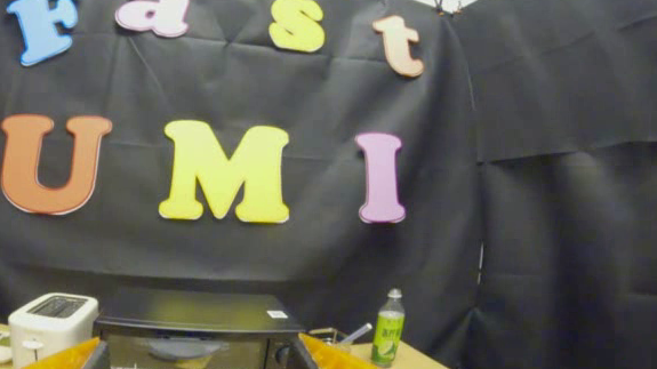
Query: From this vantage point, how far off is the point at (413, 80) (centimeters)?
Result: 122 centimetres
Query: From this vantage point, how far off is the point at (398, 37) (centimeters)?
Result: 124 centimetres
Query: From this vantage point, how far off is the point at (513, 271) (centimeters)?
Result: 105 centimetres
Query: From this vantage point, how far off is the point at (491, 43) (centimeters)?
Result: 119 centimetres
Query: From this vantage point, how far off is the point at (487, 366) (centimeters)?
Result: 101 centimetres
Query: From this vantage point, how far off is the point at (143, 366) (centimeters)?
Result: 44 centimetres
